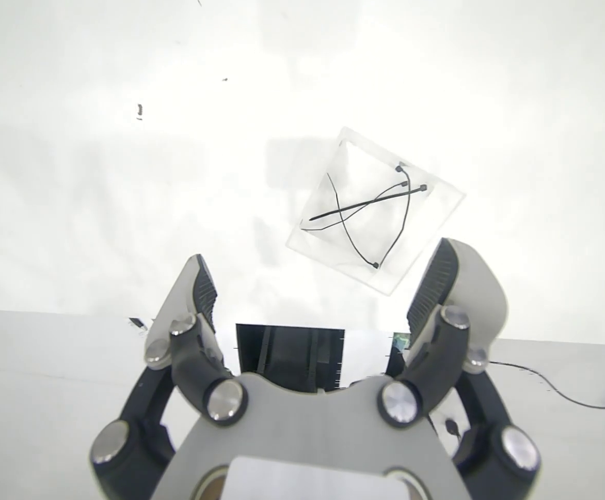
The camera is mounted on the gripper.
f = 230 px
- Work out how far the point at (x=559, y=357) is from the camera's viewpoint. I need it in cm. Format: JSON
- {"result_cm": 98.4}
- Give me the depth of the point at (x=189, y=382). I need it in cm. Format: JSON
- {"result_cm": 7.0}
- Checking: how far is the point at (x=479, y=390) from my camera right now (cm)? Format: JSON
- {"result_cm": 7.0}
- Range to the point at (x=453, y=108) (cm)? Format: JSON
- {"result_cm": 16.0}
